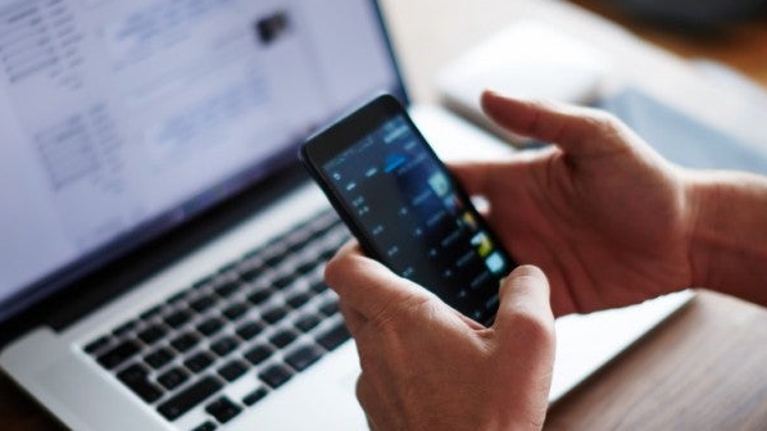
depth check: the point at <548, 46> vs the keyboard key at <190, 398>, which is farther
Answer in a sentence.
Of the point at <548, 46> and the keyboard key at <190, 398>, the camera is farther from the point at <548, 46>.

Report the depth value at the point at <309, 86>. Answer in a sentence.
Relative to the camera, the point at <309, 86> sits at a depth of 86.2 cm.

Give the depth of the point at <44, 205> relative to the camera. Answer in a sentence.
The point at <44, 205> has a depth from the camera of 78.0 cm.

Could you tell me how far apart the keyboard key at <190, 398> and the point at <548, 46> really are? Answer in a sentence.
A straight line from the keyboard key at <190, 398> to the point at <548, 46> would be 34.5 cm long.

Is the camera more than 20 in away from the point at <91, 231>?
yes

